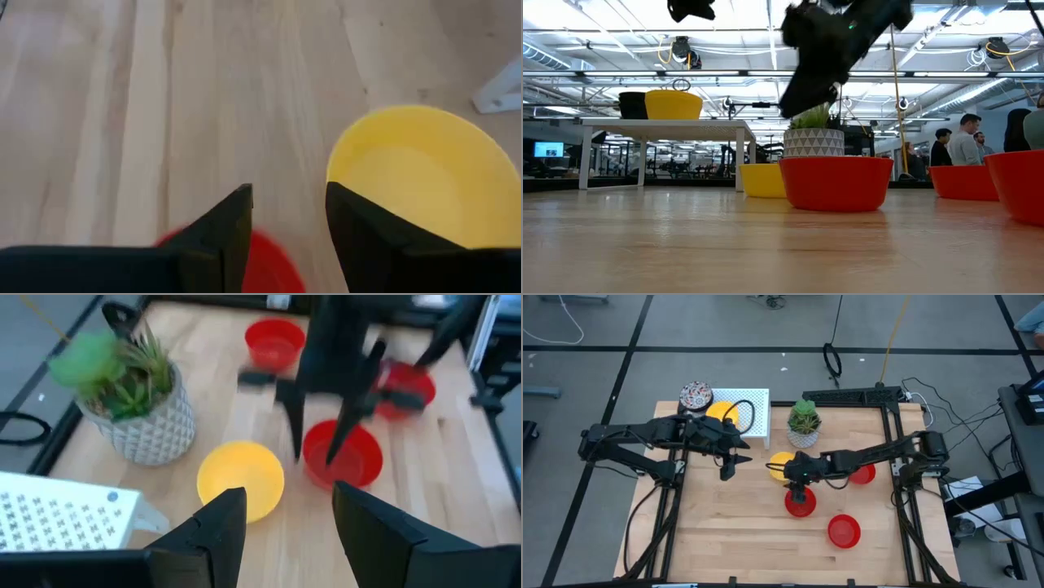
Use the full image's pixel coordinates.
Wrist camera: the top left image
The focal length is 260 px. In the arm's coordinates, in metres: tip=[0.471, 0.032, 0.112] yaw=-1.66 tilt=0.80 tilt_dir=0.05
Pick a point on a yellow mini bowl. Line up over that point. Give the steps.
Yellow mini bowl: pixel (415, 175)
Where the gripper would land: (294, 228)
Gap right in the image: about 0.093 m
Gap up in the image: about 0.035 m
Image right, in the arm's axes = (cos(yaw), sin(yaw)) = (cos(-1.66), sin(-1.66)) = (-0.089, -0.996)
Image up, in the arm's axes = (-sin(yaw), cos(yaw)) = (0.996, -0.089)
Move = gap right * image right + gap up * image up = 0.093 * (-0.089, -0.996) + 0.035 * (0.996, -0.089) = (0.027, -0.096) m
Goal = tip + move = (0.471, 0.032) + (0.027, -0.096) = (0.498, -0.064) m
Length of the move = sqrt(0.027^2 + (-0.096)^2) = 0.100 m
Lined up before moving (within 0.02 m)? 0.100 >= 0.02, so no
